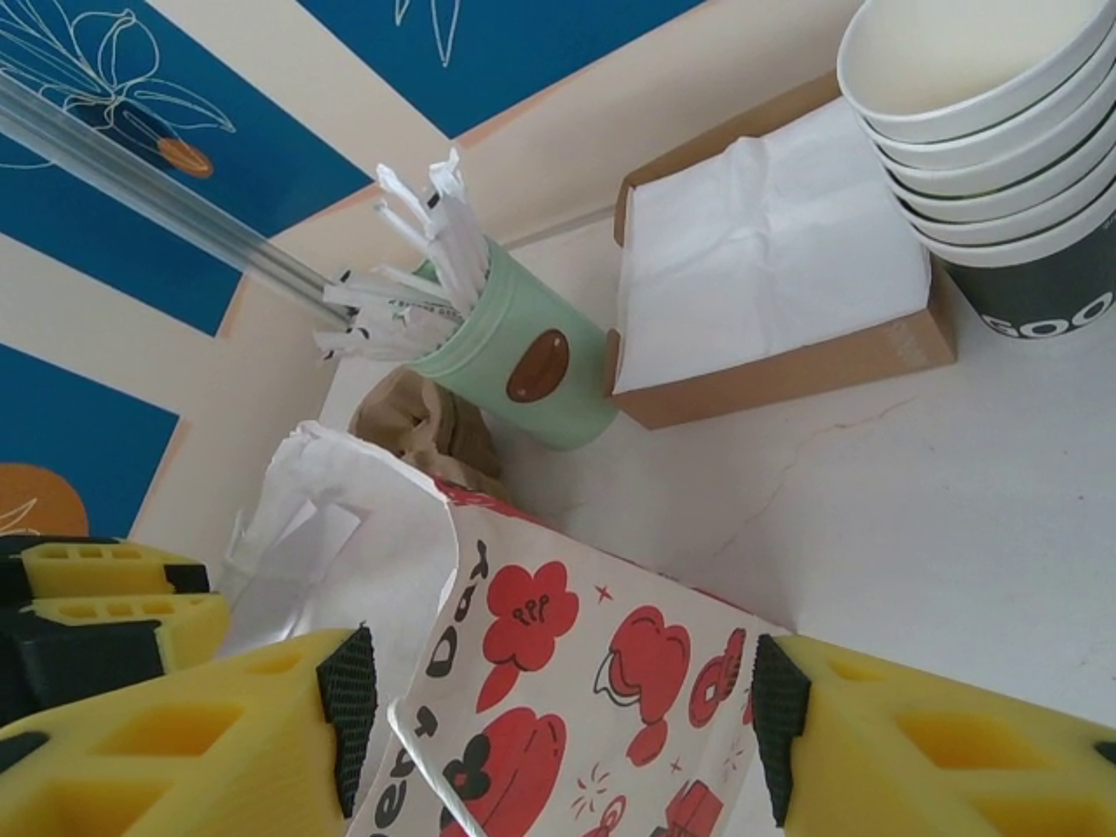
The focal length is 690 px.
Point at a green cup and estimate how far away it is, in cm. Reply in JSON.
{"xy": [525, 358], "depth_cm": 46.6}
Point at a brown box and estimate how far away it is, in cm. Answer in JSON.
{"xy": [909, 344], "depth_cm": 37.0}
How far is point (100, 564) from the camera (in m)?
0.26
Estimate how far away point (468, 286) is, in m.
0.42
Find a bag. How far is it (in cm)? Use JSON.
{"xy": [564, 689], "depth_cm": 24.6}
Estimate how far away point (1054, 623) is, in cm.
30.4
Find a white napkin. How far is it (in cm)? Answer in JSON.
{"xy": [773, 248], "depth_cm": 44.2}
